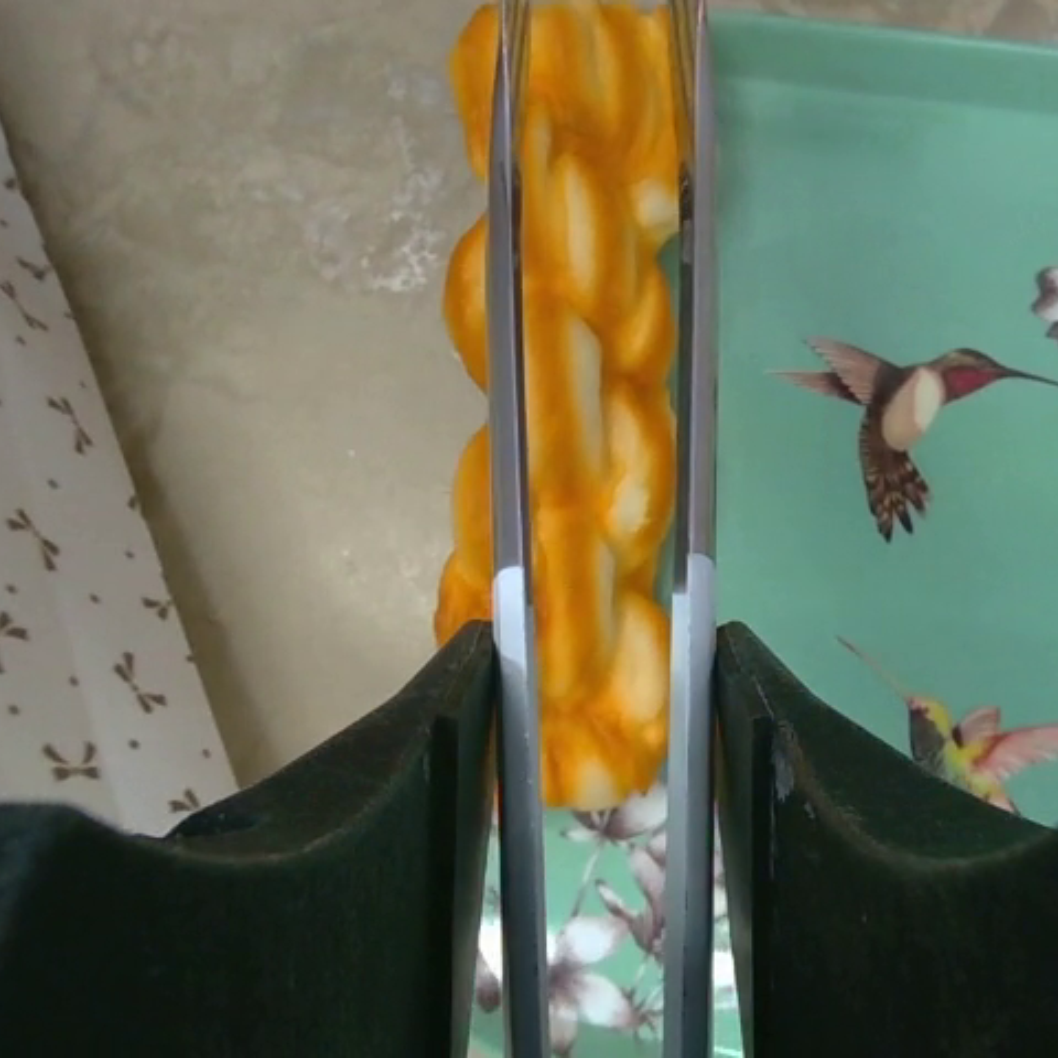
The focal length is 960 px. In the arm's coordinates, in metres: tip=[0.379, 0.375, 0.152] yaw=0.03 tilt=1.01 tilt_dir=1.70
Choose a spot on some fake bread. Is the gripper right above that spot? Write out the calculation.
Fake bread: at (596, 153)
Going straight down, the gripper lands at: (684, 642)
Error right in the picture ~ -0.018 m
Error up in the picture ~ 0.130 m
Picture right, in the arm's axes = (cos(yaw), sin(yaw)) = (cos(0.03), sin(0.03)) = (1.000, 0.030)
Picture up, in the arm's axes = (-sin(yaw), cos(yaw)) = (-0.030, 1.000)
Move = error right * picture right + error up * picture up = -0.018 * (1.000, 0.030) + 0.130 * (-0.030, 1.000) = (-0.022, 0.129) m
Target = tip + move = (0.379, 0.375) + (-0.022, 0.129) = (0.357, 0.504) m
Length of the move = sqrt((-0.022)**2 + 0.129**2) = 0.131 m
Lined up (within 0.02 m)? 0.131 >= 0.02, so no
